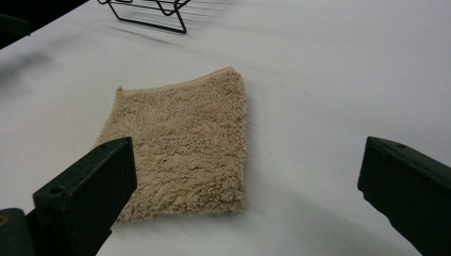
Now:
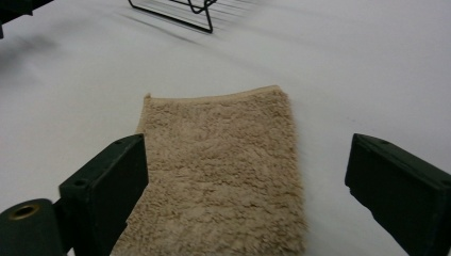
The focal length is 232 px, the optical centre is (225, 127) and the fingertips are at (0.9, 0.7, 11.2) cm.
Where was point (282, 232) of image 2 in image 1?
[217, 185]
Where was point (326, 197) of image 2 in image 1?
[273, 161]
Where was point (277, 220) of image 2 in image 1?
[214, 176]
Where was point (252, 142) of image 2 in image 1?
[206, 117]
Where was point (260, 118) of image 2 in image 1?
[214, 97]
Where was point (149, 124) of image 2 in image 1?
[119, 112]
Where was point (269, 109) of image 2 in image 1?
[223, 88]
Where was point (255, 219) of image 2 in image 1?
[196, 178]
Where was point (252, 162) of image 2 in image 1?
[204, 134]
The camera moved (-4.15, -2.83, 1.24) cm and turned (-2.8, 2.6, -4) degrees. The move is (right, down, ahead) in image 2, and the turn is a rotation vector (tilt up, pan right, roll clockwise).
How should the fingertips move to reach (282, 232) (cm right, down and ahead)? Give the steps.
In image 1: (217, 185)
Lens distortion: small
With the camera's turn undone = (217, 185) rotated by (2.8, -2.6, 4) degrees = (203, 172)
Disparity in x = 203 - 282 = -79 px
Pixels from centre = 203 - 225 = -22 px
Depth = (focal length * move right - pixels from centre * move ahead) / disparity = (232 * (-4.15) - (-22) * 1.24) / (-79) = (-962.8 - (-27.28)) / (-79) = -935.52 / (-79) = 11.8 cm
Right of the camera = (x - centre x) * depth / focal length = (282 - 225) * 11.8 / 232 = 2.9 cm
Down from the camera = (y - centre y) * depth / focal length = (232 - 127) * 11.8 / 232 = 5.3 cm
Offset = (right, down, depth) - fingertips = (2.9, 5.3, 11.8) - (0.9, 0.7, 11.2) = (2.0, 4.6, 0.6) cm
Is that point where the fingertips would close? no
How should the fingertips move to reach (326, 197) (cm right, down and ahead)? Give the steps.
In image 1: (273, 161)
Lens distortion: small
With the camera's turn undone = (273, 161) rotated by (2.8, -2.6, 4) degrees = (260, 152)
Disparity in x = 260 - 326 = -66 px
Pixels from centre = 260 - 225 = 35 px
Depth = (focal length * move right - pixels from centre * move ahead) / disparity = (232 * (-4.15) - 35 * 1.24) / (-66) = (-962.8 - 43.4) / (-66) = -1006.2 / (-66) = 15.2 cm
Right of the camera = (x - centre x) * depth / focal length = (326 - 225) * 15.2 / 232 = 6.6 cm
Down from the camera = (y - centre y) * depth / focal length = (197 - 127) * 15.2 / 232 = 4.6 cm
Offset = (right, down, depth) - fingertips = (6.6, 4.6, 15.2) - (0.9, 0.7, 11.2) = (5.7, 3.9, 4.0) cm
Is that point where the fingertips would close? no
